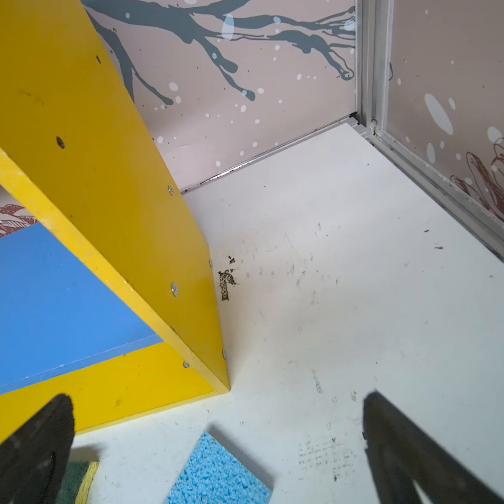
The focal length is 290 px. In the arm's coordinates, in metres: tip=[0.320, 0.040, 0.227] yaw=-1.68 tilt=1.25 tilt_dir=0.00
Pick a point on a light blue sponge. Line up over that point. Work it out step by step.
Light blue sponge: at (215, 479)
Where the gripper would land: (300, 490)
Offset right in the picture ~ -0.071 m
Offset up in the picture ~ 0.008 m
Picture right, in the arm's axes = (cos(yaw), sin(yaw)) = (cos(-1.68), sin(-1.68)) = (-0.109, -0.994)
Picture up, in the arm's axes = (-sin(yaw), cos(yaw)) = (0.994, -0.109)
Move = offset right * picture right + offset up * picture up = -0.071 * (-0.109, -0.994) + 0.008 * (0.994, -0.109) = (0.016, 0.070) m
Goal = tip + move = (0.320, 0.040) + (0.016, 0.070) = (0.336, 0.110) m
Distance to move = sqrt(0.016**2 + 0.070**2) = 0.072 m
Lined up already (within 0.02 m)? 0.072 >= 0.02, so no
